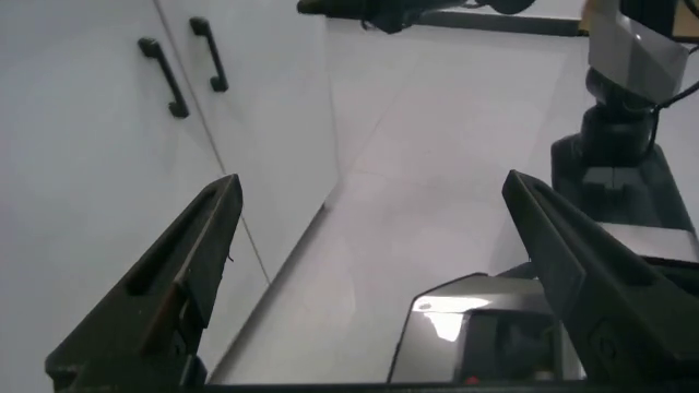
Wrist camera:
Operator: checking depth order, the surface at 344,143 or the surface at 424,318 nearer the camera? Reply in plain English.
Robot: Should be the surface at 424,318.
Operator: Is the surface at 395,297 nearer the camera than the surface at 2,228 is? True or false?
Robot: False.
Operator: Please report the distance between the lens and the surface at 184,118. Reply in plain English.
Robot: Around 495 millimeters.
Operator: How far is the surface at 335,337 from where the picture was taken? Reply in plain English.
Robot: 844 millimeters or so.
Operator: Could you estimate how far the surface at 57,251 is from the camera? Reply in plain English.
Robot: Around 375 millimeters.
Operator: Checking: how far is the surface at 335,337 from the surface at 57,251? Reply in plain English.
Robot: Estimated: 611 millimeters.
